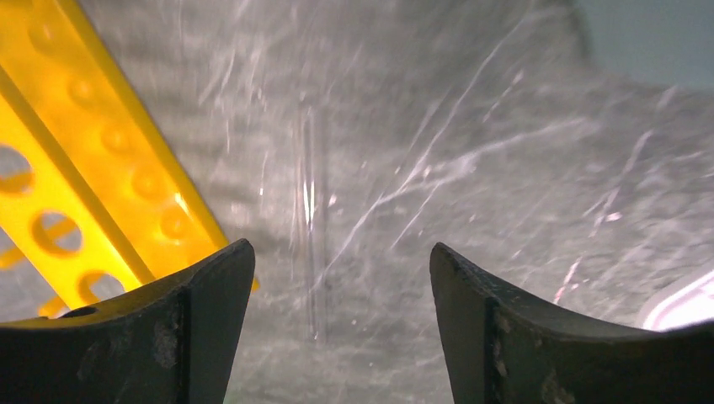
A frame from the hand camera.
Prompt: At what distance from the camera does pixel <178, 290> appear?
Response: 0.090 meters.

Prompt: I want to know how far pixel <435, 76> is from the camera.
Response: 0.228 meters.

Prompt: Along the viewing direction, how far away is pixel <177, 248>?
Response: 0.246 meters.

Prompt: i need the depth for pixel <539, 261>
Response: 0.273 meters.

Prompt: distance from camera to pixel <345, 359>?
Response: 0.298 meters.

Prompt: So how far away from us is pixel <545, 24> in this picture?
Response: 0.220 meters.

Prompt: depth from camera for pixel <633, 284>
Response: 0.283 meters.

